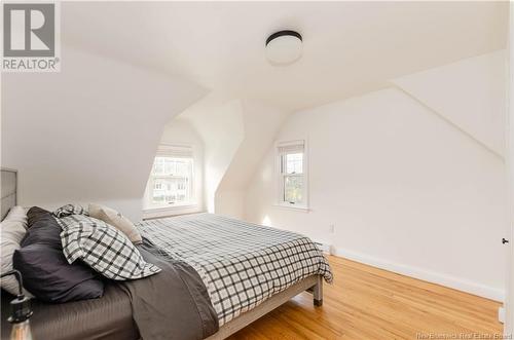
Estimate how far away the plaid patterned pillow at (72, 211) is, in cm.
218.8
